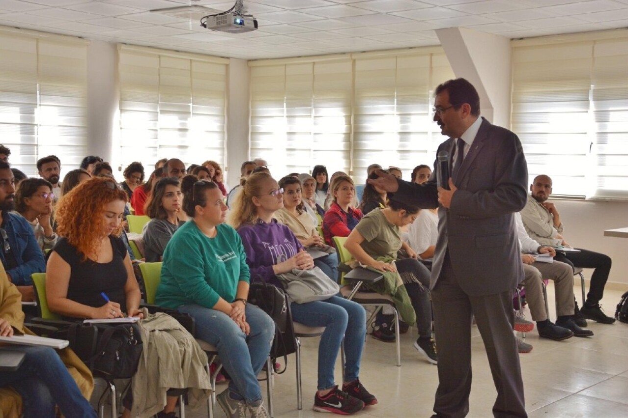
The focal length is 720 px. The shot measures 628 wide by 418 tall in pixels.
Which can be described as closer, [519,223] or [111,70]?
[519,223]

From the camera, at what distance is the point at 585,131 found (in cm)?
870

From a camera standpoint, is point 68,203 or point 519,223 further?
point 519,223

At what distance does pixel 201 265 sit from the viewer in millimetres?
3615

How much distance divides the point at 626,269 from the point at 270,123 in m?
5.96

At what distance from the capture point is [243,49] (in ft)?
34.8

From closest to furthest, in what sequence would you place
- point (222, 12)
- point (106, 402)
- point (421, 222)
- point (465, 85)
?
1. point (465, 85)
2. point (106, 402)
3. point (421, 222)
4. point (222, 12)

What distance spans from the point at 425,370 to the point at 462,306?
1673mm

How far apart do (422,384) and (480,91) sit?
523cm

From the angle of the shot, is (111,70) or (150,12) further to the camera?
(111,70)

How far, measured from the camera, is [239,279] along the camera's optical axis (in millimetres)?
3856

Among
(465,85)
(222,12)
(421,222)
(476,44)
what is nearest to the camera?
(465,85)

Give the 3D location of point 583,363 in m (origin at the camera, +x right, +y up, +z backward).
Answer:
(1.89, -1.08, -5.06)

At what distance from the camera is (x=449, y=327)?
333 cm

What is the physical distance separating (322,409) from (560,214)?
597cm

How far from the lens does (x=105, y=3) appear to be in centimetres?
741

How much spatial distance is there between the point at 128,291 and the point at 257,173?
1.20m

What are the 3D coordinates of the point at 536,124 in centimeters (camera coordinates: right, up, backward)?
(279, 106, -905)

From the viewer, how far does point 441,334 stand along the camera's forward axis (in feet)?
11.0

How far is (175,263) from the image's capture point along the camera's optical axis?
3604 millimetres

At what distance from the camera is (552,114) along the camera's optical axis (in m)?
8.93

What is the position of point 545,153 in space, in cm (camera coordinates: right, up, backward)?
(289, 69, -901)

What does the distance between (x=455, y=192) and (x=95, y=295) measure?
5.58 feet
